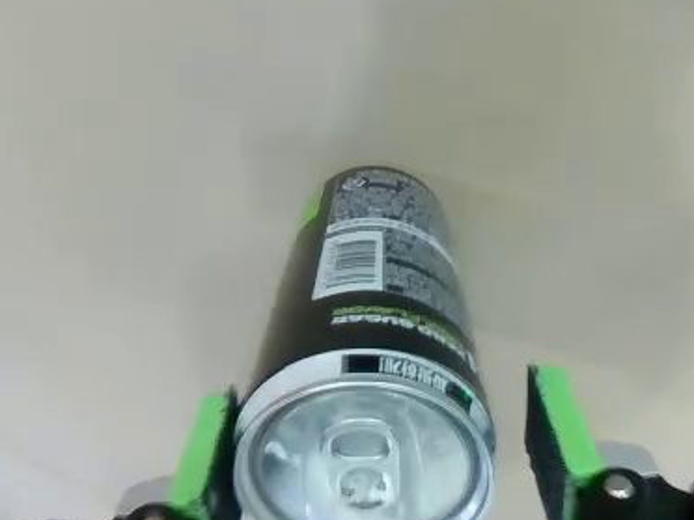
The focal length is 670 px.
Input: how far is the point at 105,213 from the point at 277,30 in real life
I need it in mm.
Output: 108mm.
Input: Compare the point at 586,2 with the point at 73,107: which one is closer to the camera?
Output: The point at 586,2.
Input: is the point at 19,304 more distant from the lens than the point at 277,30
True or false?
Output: True.
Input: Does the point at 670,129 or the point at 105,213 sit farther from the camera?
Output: The point at 105,213.
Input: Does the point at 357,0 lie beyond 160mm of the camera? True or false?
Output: True.
